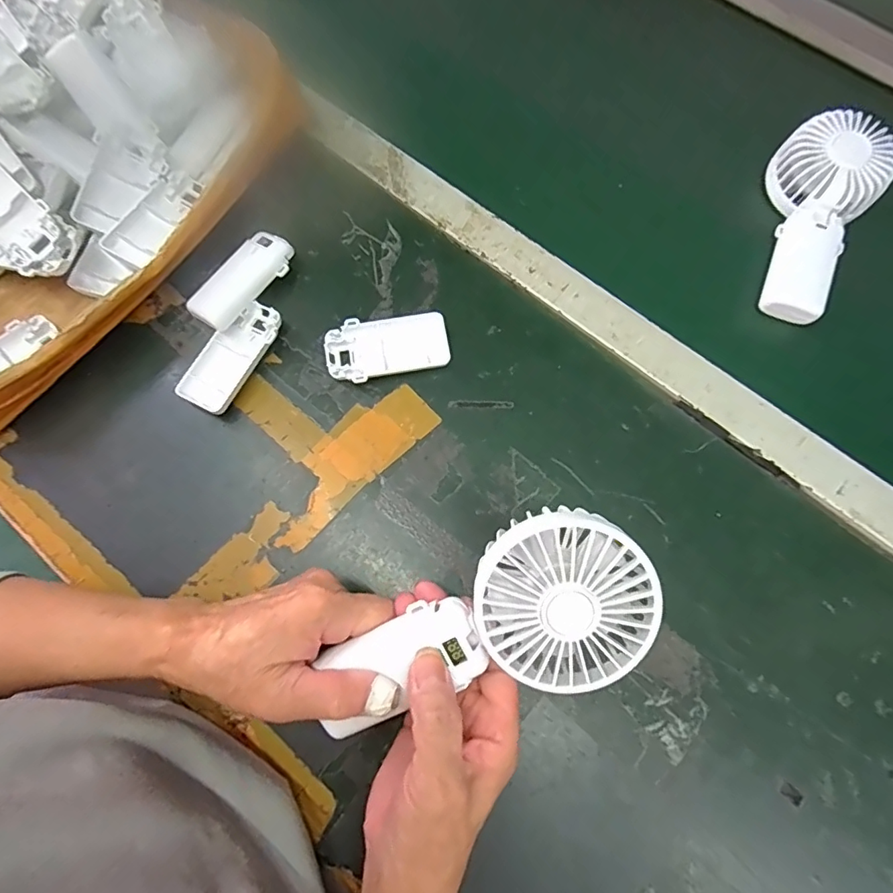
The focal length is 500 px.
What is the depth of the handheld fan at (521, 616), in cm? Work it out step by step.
Opposite edges: (315, 667), (660, 584)
Physical size ≈ 17.3 cm
Size in pixels = √((660 - 315)² + (667 - 584)²) = 355 px
Distance = focal length · physical size / size in pixels = 500 · 17.3 / 355 = 24.4 cm
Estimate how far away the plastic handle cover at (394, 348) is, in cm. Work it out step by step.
Opposite edges: (325, 358), (447, 335)
Physical size ≈ 10.0 cm
Size in pixels = √((447 - 325)² + (358 - 335)²) = 124 px
Distance = focal length · physical size / size in pixels = 500 · 10.0 / 124 = 40.3 cm
